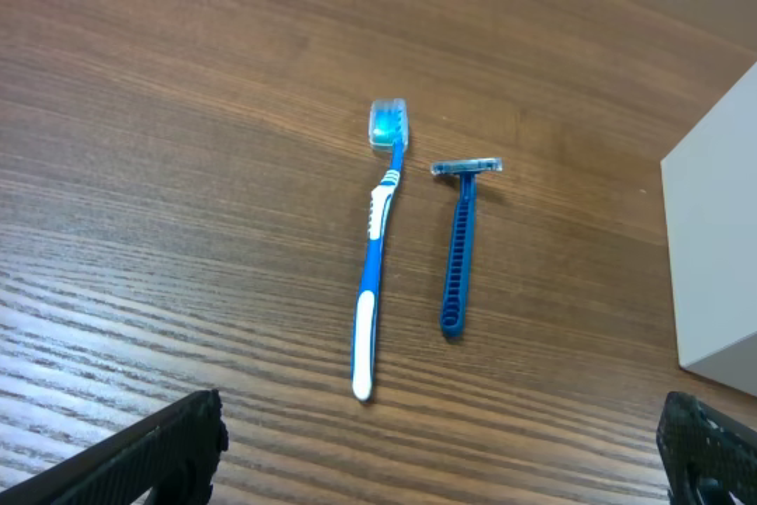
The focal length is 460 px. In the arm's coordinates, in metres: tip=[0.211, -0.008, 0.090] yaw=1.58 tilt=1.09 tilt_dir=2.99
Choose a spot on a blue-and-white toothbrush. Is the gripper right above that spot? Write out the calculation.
Blue-and-white toothbrush: at (389, 124)
Where the gripper would land: (362, 486)
Error right in the picture: about -0.007 m, after correcting for the viewing angle (in raw pixels, the point is right of the landing spot)
Error up in the picture: about 0.200 m
Picture right, in the arm's axes = (cos(yaw), sin(yaw)) = (cos(1.58), sin(1.58)) = (-0.009, 1.000)
Picture up, in the arm's axes = (-sin(yaw), cos(yaw)) = (-1.000, -0.009)
Move = error right * picture right + error up * picture up = -0.007 * (-0.009, 1.000) + 0.200 * (-1.000, -0.009) = (-0.200, -0.009) m
Target = tip + move = (0.211, -0.008) + (-0.200, -0.009) = (0.011, -0.017) m
Length of the move = sqrt((-0.200)^2 + (-0.009)^2) = 0.200 m
Lined up (within 0.02 m)? 0.200 >= 0.02, so no
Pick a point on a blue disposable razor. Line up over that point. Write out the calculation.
Blue disposable razor: at (466, 167)
Where the gripper would land: (362, 486)
Error right in the picture: about 0.042 m
Error up in the picture: about 0.174 m
Picture right, in the arm's axes = (cos(yaw), sin(yaw)) = (cos(1.58), sin(1.58)) = (-0.009, 1.000)
Picture up, in the arm's axes = (-sin(yaw), cos(yaw)) = (-1.000, -0.009)
Move = error right * picture right + error up * picture up = 0.042 * (-0.009, 1.000) + 0.174 * (-1.000, -0.009) = (-0.174, 0.040) m
Target = tip + move = (0.211, -0.008) + (-0.174, 0.040) = (0.037, 0.032) m
Length of the move = sqrt((-0.174)^2 + 0.040^2) = 0.179 m
Lined up already (within 0.02 m)? 0.179 >= 0.02, so no
